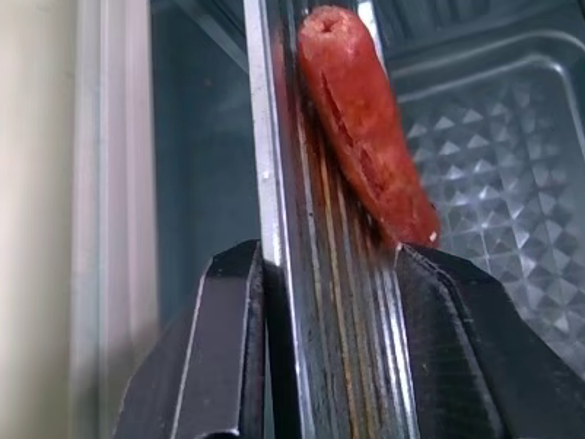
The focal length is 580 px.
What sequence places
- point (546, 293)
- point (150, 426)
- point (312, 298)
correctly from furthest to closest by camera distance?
point (546, 293) → point (312, 298) → point (150, 426)

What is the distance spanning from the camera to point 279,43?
11.6cm

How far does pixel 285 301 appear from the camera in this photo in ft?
0.275

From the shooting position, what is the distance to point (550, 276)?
293mm

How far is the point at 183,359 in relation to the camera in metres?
0.065

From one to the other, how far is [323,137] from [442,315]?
0.062 meters

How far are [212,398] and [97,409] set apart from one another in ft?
0.126

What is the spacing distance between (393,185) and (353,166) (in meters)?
0.013

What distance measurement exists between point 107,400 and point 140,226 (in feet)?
0.114

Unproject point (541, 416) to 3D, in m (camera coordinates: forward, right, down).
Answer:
(0.060, 0.025, 0.020)

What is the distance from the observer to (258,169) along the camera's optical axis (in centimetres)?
9.5

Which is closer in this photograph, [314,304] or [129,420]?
[129,420]

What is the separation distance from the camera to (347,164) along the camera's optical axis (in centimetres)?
12.7

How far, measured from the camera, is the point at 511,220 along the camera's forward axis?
308mm

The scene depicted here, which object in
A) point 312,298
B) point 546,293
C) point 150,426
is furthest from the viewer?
point 546,293

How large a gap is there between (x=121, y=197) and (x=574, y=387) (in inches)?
3.19

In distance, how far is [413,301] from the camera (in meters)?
0.088

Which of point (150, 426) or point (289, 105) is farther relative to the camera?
point (289, 105)

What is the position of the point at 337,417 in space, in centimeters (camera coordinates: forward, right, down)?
(9.2, 0.7, 3.2)

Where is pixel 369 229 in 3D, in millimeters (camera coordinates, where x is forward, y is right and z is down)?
(156, 20, 3)

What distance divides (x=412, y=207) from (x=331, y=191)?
0.028 metres

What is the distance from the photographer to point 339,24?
4.30 inches

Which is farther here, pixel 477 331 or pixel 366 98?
pixel 366 98
